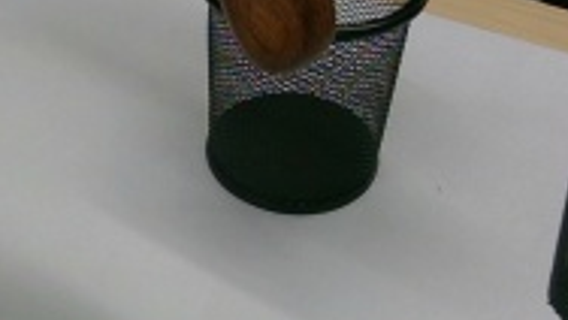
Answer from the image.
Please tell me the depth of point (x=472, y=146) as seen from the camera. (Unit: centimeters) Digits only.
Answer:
34.5
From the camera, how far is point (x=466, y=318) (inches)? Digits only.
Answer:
10.6
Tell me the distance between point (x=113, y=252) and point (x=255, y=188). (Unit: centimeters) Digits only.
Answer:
6.8
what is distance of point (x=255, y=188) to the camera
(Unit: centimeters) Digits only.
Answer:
29.5
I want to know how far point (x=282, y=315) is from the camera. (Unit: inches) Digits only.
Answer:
10.3
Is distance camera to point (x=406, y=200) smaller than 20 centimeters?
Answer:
No
